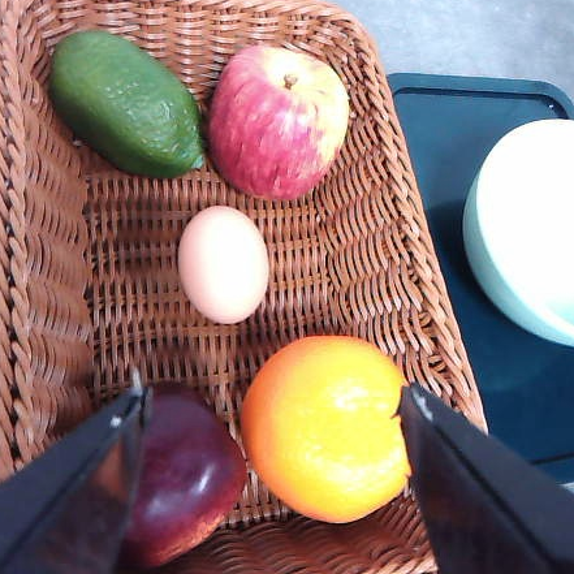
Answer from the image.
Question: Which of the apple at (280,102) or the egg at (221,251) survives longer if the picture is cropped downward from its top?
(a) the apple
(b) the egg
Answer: (b) the egg

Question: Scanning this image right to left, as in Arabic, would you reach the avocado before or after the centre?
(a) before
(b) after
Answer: (b) after

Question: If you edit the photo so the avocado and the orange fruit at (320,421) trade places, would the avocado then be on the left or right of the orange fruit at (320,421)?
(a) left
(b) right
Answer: (b) right

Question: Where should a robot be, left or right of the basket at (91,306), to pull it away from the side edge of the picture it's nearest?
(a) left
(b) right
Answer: (b) right

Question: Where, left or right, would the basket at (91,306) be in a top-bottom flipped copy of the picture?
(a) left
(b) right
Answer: (a) left

